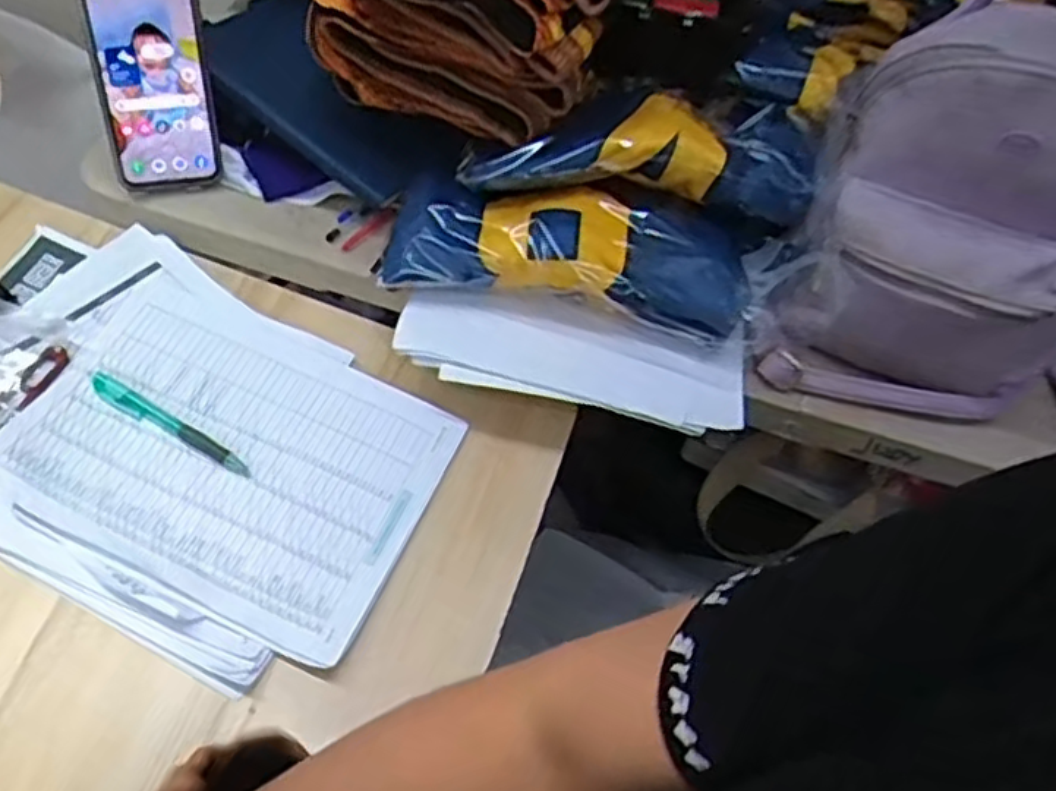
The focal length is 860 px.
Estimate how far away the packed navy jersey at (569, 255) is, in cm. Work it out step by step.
Edge pixels: (394, 220), (746, 279)
Actual size across the line of sight ≈ 25.9 cm
Size in pixels = √((746 - 394)² + (279 - 220)²) = 357 px
Depth = focal length · actual size / size in pixels = 860 · 25.9 / 357 = 62.4 cm
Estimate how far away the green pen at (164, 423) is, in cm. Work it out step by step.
Edge pixels: (91, 378), (249, 476)
Actual size across the line of sight ≈ 13.4 cm
Size in pixels = √((249 - 91)² + (476 - 378)²) = 186 px
Depth = focal length · actual size / size in pixels = 860 · 13.4 / 186 = 62.0 cm
